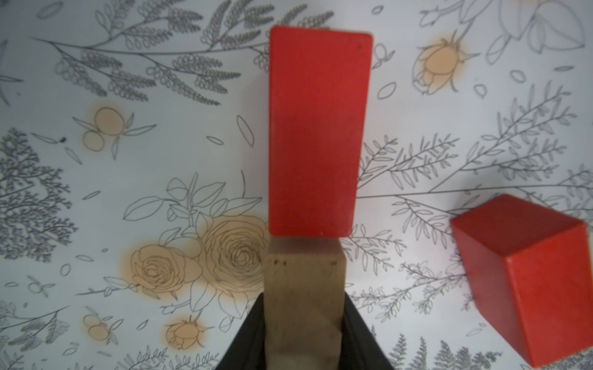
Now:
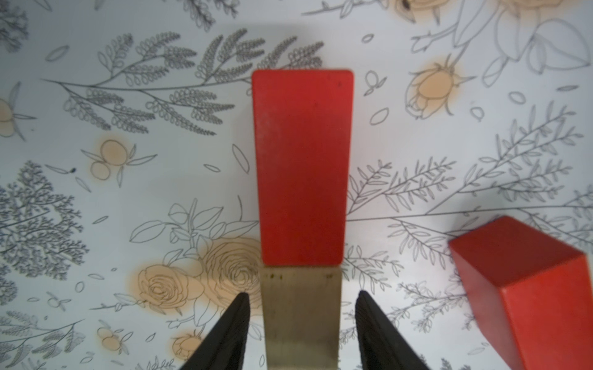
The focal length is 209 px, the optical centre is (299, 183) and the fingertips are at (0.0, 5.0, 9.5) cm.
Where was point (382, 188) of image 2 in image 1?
[388, 165]
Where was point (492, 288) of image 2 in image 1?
[496, 259]
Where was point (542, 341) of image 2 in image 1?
[543, 311]
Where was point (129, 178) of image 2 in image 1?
[124, 150]
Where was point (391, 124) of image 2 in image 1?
[397, 98]
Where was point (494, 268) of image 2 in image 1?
[498, 240]
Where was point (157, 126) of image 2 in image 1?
[157, 93]
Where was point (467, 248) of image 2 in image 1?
[469, 224]
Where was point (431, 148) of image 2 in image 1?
[435, 124]
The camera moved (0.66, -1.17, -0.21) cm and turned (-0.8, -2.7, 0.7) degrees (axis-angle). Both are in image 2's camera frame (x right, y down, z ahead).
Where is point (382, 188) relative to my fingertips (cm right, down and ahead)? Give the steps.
In image 1: (388, 165)
Lens distortion: small
Without the rotation = (388, 165) rotated by (0.8, 2.7, -0.7) degrees = (400, 160)
Disparity in y = 160 - 188 = -28 px
Pixels from centre = 160 - 183 = -23 px
Depth = (focal length * move down - pixels from centre * move ahead) / disparity = (209 * (-1.17) - (-23) * (-0.21)) / (-28) = (-244.53 - 4.83) / (-28) = -249.36 / (-28) = 8.9 cm
Right of the camera = (x - centre x) * depth / focal length = (382 - 299) * 8.9 / 209 = 3.5 cm
Down from the camera = (y - centre y) * depth / focal length = (188 - 183) * 8.9 / 209 = 0.2 cm
From the fingertips = (right, down, depth) - fingertips = (3.5, 0.2, 8.9) - (0.0, 5.0, 9.5) = (3.5, -4.8, -0.6) cm
If I closed now, would that point be between the fingertips? no
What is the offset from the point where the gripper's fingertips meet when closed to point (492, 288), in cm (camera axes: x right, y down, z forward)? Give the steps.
In image 1: (496, 259)
Lens distortion: small
Without the rotation = (496, 259) rotated by (0.8, 2.7, -0.7) degrees = (515, 257)
Disparity in y = 257 - 288 = -31 px
Pixels from centre = 257 - 183 = 74 px
Depth = (focal length * move down - pixels from centre * move ahead) / disparity = (209 * (-1.17) - 74 * (-0.21)) / (-31) = (-244.53 - (-15.54)) / (-31) = -228.99 / (-31) = 7.4 cm
Right of the camera ~ 6.9 cm
Down from the camera ~ 3.5 cm
From the fingertips = (right, down, depth) - fingertips = (6.9, 3.5, 7.4) - (0.0, 5.0, 9.5) = (6.9, -1.5, -2.1) cm
If I closed now, would that point be between the fingertips? no
